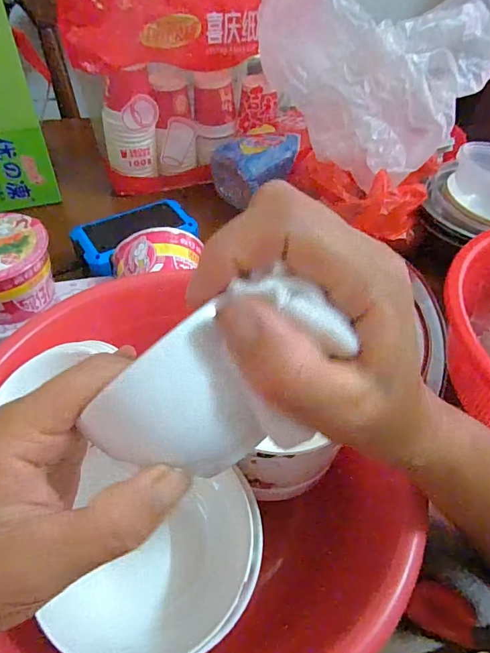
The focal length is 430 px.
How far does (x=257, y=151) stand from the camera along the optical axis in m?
0.566

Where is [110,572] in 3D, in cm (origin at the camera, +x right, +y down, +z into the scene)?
(-7.6, 13.9, 23.1)

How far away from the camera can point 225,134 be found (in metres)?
0.628

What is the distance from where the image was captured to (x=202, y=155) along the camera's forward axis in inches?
26.02

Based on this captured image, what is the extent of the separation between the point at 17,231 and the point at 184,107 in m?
0.316

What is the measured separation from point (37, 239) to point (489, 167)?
0.537 metres

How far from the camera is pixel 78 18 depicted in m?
0.478

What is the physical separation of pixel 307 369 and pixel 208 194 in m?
0.554

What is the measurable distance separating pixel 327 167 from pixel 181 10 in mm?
239

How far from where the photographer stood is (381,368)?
143 mm

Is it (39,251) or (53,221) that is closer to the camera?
(39,251)

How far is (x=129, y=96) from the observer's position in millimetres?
544

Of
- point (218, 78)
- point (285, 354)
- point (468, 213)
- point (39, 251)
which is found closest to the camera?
point (285, 354)

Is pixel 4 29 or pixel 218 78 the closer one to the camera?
pixel 4 29

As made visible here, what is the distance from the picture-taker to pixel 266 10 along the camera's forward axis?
0.467 metres

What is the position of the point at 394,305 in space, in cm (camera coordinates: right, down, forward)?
(4.8, -0.6, 14.0)

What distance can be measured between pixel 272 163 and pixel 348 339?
47.5cm

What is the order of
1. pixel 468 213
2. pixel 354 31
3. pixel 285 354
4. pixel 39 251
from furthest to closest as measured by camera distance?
1. pixel 468 213
2. pixel 354 31
3. pixel 39 251
4. pixel 285 354

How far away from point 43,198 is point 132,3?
0.845ft

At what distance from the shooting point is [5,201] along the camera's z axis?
0.572 metres

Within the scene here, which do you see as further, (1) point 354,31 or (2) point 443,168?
(2) point 443,168

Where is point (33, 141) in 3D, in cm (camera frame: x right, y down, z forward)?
(-27.0, -23.4, 54.4)

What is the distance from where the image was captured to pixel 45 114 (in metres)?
0.842
